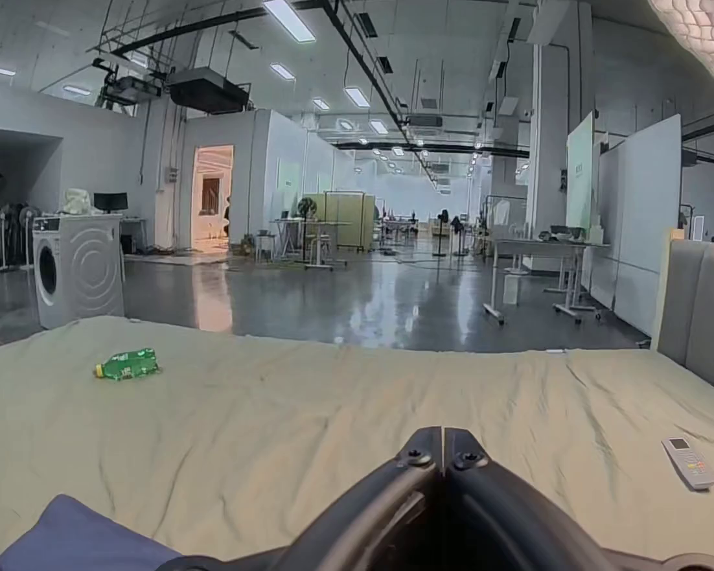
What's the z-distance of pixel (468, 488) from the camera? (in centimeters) 7.4 cm
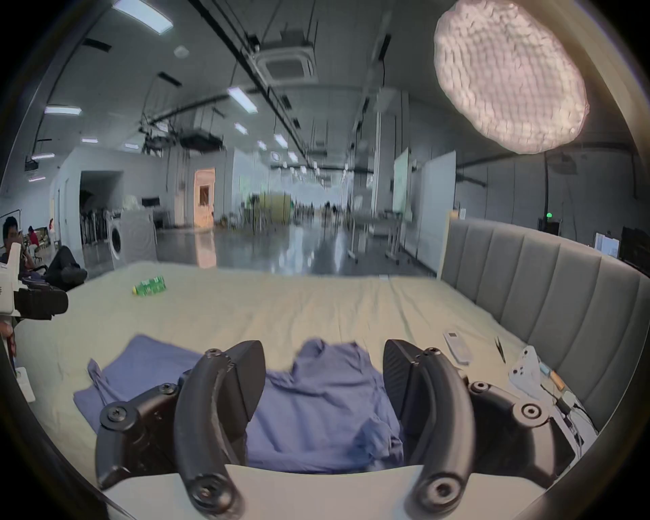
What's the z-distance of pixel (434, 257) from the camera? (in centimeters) 264.9 cm
